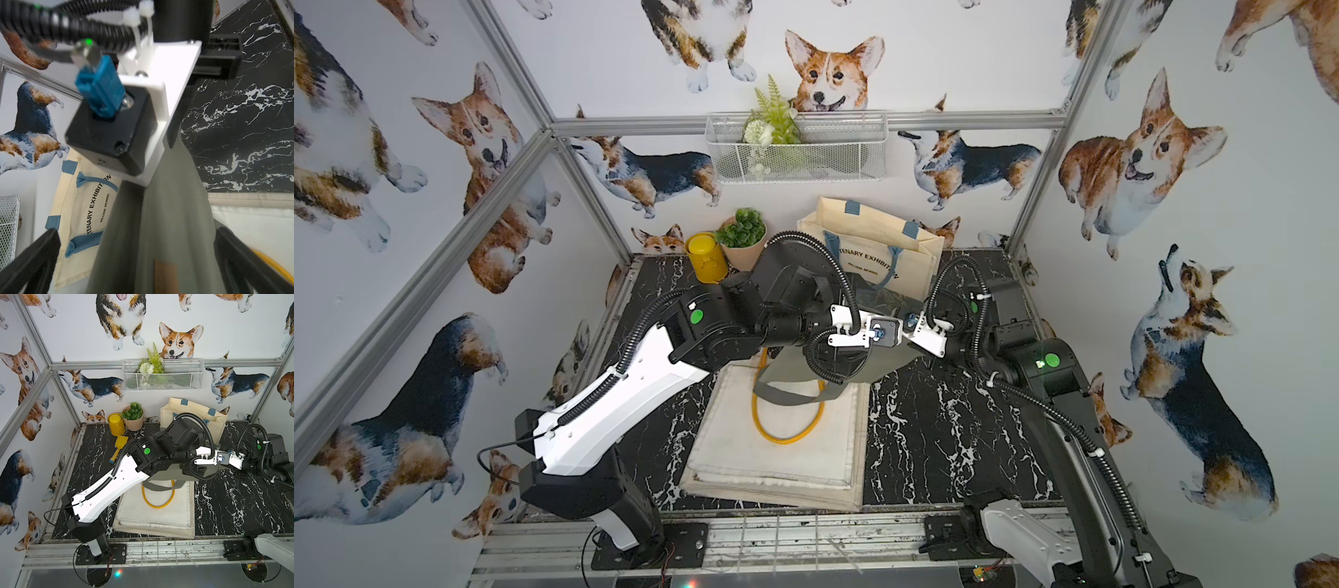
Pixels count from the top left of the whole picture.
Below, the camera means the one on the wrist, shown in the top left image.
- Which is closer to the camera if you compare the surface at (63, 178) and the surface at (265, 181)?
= surface at (265, 181)
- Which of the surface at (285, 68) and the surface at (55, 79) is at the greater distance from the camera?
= surface at (55, 79)
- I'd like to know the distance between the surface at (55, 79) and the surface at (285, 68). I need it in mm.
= 762
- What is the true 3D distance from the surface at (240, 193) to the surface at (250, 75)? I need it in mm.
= 273
